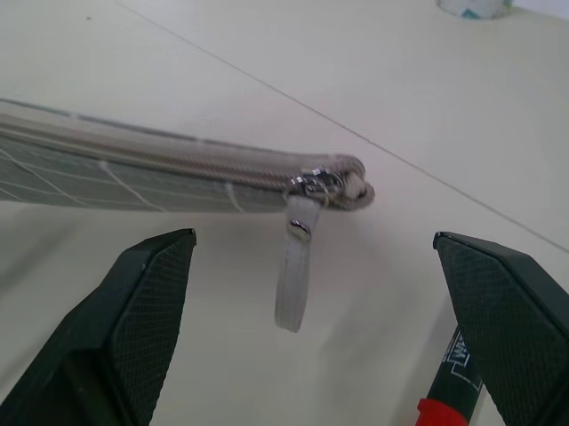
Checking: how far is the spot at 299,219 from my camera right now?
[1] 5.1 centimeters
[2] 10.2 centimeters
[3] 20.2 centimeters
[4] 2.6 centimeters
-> 2
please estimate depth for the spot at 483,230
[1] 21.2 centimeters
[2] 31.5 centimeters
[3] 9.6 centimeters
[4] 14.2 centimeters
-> 1
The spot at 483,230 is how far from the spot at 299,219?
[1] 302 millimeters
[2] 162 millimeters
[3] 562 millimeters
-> 2
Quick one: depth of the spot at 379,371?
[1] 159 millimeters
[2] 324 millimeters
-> 1
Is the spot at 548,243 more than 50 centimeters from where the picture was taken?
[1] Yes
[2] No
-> 2
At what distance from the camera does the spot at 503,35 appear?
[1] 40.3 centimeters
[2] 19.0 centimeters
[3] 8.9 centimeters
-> 1
